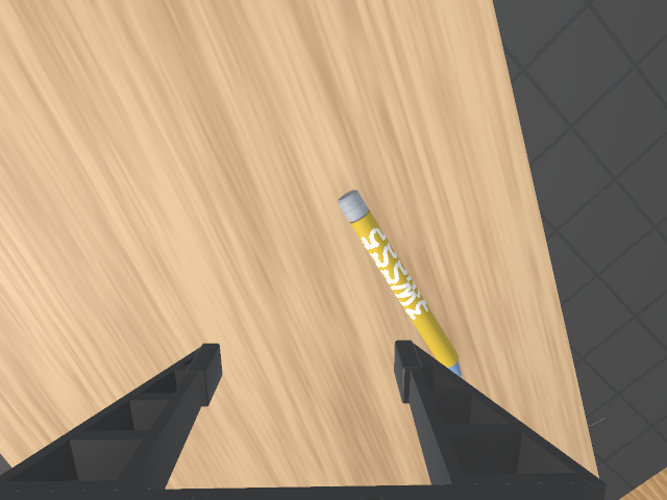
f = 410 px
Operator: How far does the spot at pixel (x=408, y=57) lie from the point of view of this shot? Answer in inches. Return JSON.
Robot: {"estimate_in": 6.9}
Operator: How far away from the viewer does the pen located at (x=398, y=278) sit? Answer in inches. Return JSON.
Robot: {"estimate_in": 7.7}
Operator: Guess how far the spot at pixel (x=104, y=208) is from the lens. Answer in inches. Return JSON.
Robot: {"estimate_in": 7.6}
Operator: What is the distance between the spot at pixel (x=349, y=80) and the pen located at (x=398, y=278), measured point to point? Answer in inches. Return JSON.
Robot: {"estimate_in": 3.6}
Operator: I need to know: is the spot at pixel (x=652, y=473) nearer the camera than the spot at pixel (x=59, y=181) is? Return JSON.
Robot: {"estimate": false}
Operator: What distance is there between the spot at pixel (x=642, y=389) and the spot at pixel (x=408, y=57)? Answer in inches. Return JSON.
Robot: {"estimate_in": 8.8}
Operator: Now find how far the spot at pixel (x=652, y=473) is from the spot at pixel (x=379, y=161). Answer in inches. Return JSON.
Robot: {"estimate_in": 10.2}
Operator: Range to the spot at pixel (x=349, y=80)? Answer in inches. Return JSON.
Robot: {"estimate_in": 7.0}
